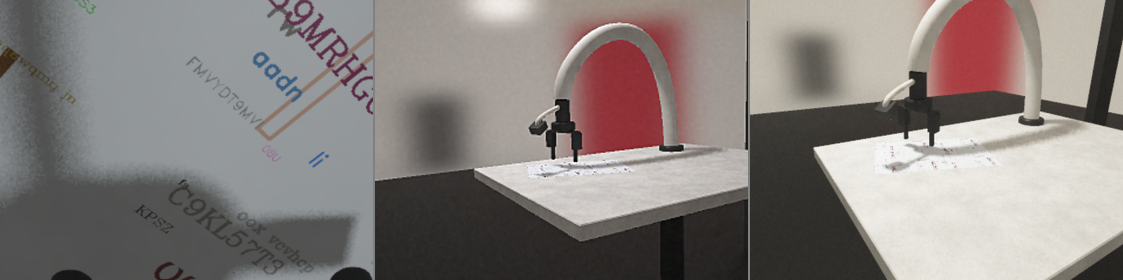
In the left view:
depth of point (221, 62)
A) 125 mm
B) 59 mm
A
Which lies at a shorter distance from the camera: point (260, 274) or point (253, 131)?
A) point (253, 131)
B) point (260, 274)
A
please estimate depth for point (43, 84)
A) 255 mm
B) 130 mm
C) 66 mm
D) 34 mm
B
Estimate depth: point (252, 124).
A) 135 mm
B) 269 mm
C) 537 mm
A
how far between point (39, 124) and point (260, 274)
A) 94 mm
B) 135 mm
A
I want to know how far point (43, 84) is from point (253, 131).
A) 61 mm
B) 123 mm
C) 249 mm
A
